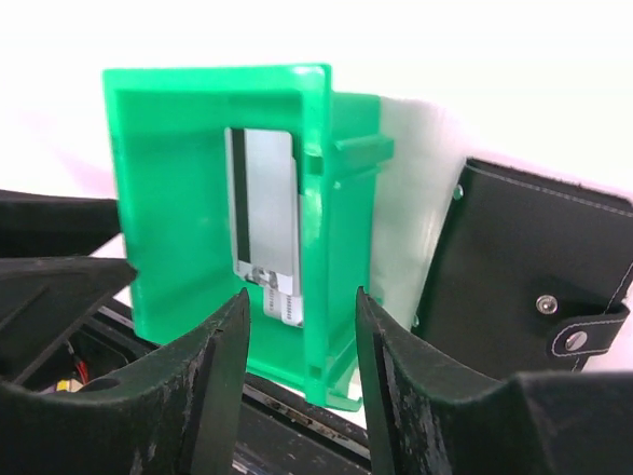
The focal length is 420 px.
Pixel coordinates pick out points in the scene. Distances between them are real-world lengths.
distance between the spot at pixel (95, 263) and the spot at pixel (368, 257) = 136 mm
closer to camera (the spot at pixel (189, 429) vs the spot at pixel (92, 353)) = The spot at pixel (189, 429)
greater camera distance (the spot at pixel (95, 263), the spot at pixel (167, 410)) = The spot at pixel (95, 263)
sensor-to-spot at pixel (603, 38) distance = 168 mm
